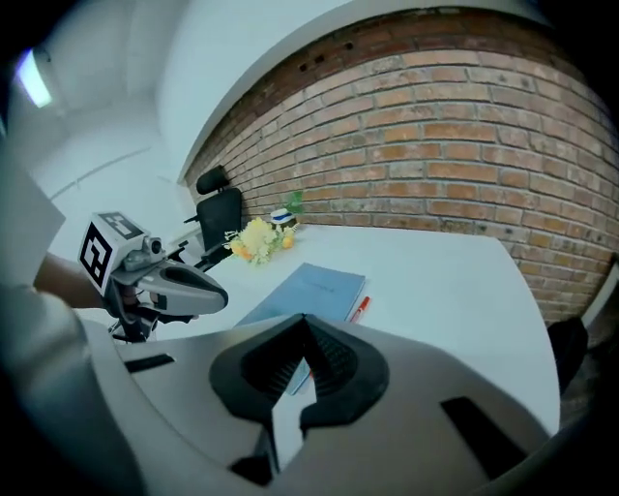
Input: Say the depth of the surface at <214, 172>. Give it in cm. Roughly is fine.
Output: I'd say 96 cm.
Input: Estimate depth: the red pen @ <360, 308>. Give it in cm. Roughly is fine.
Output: It's roughly 21 cm from the lens.
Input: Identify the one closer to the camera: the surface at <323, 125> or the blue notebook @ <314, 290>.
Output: The blue notebook @ <314, 290>, I think.
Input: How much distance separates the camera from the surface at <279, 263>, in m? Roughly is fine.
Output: The depth is 0.39 m.
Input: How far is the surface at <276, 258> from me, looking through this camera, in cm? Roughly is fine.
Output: Roughly 42 cm from the viewpoint.
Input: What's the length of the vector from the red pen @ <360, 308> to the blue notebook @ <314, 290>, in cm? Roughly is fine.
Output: Around 9 cm, point to point.
